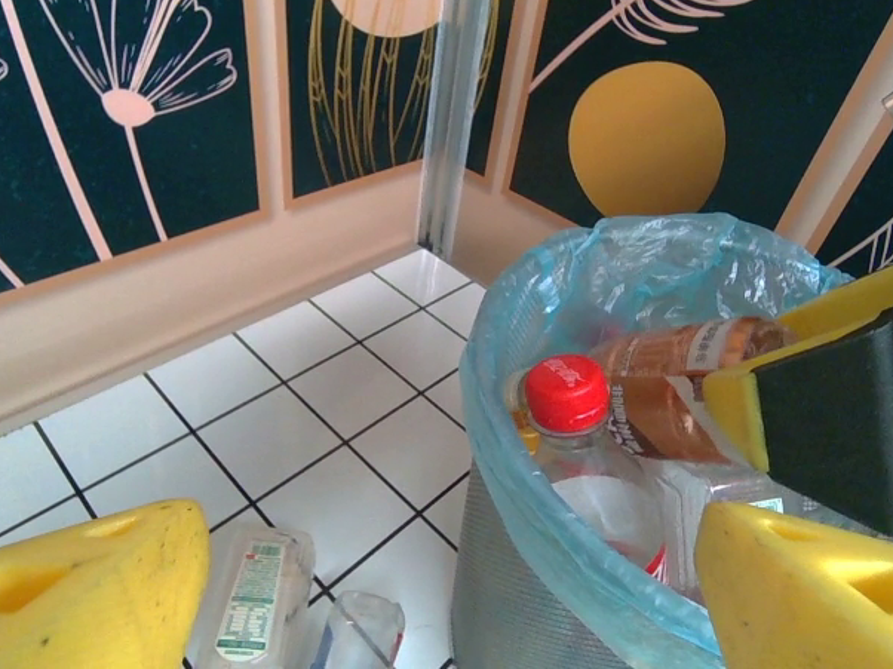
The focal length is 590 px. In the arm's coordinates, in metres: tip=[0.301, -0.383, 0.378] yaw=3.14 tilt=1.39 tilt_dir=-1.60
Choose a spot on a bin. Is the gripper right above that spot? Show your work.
Bin: at (551, 580)
Spot straight below the gripper: below the picture
Error right in the picture ≈ 0.054 m
Error up in the picture ≈ 0.058 m
Picture right, in the arm's axes = (cos(yaw), sin(yaw)) = (cos(3.14), sin(3.14)) = (-1.000, 0.002)
Picture up, in the arm's axes = (-sin(yaw), cos(yaw)) = (-0.002, -1.000)
Move = error right × picture right + error up × picture up = 0.054 × (-1.000, 0.002) + 0.058 × (-0.002, -1.000) = (-0.054, -0.058) m
Goal = tip + move = (0.301, -0.383) + (-0.054, -0.058) = (0.247, -0.441) m
Length of the move = √((-0.054)² + (-0.058)²) = 0.079 m
Lined up (within 0.02 m)? 0.079 ≥ 0.02, so no
